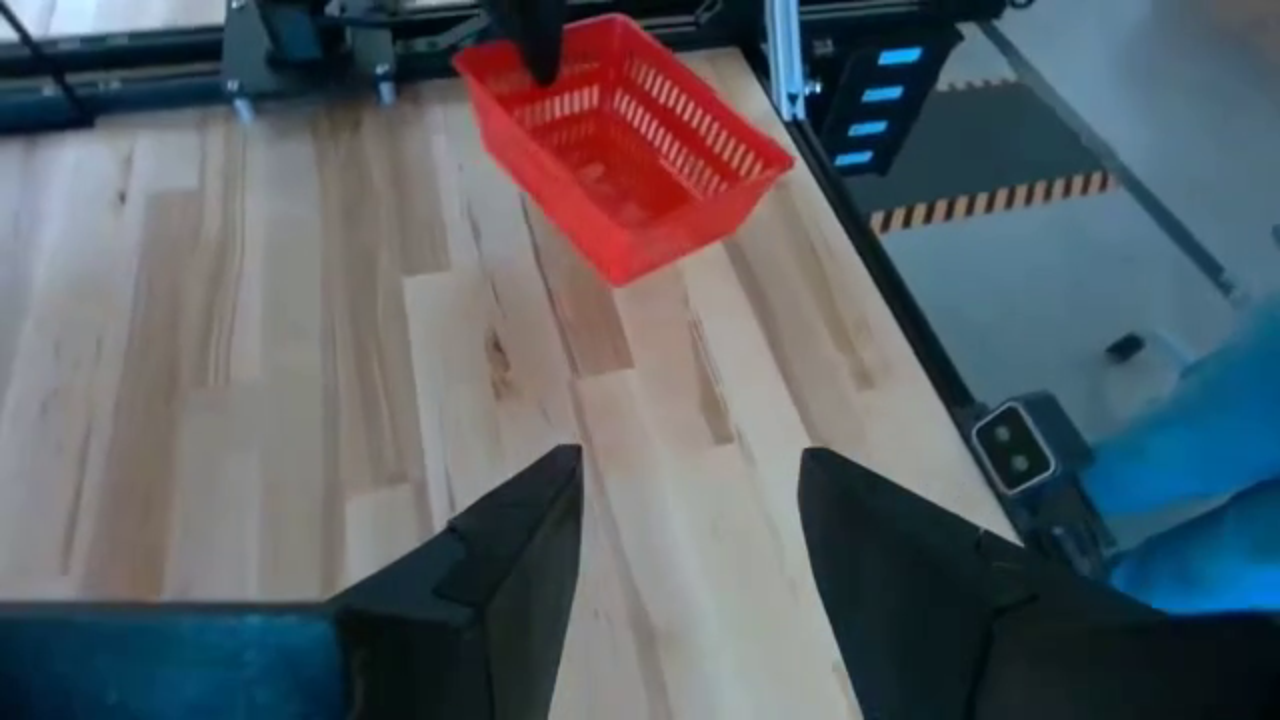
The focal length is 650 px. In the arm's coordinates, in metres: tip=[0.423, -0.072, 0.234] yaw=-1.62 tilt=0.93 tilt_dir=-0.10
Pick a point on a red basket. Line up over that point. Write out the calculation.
Red basket: pixel (643, 163)
Where the gripper would land: (637, 681)
Gap right in the image ≈ 0.002 m
Gap up in the image ≈ 0.344 m
Image right, in the arm's axes = (cos(yaw), sin(yaw)) = (cos(-1.62), sin(-1.62)) = (-0.049, -0.999)
Image up, in the arm's axes = (-sin(yaw), cos(yaw)) = (0.999, -0.049)
Move = gap right · image right + gap up · image up = 0.002 · (-0.049, -0.999) + 0.344 · (0.999, -0.049) = (0.344, -0.019) m
Goal = tip + move = (0.423, -0.072) + (0.344, -0.019) = (0.767, -0.091) m
Length of the move = √(0.344² + (-0.019)²) = 0.345 m
Lined up to begin with (within 0.02 m)? 0.345 ≥ 0.02, so no
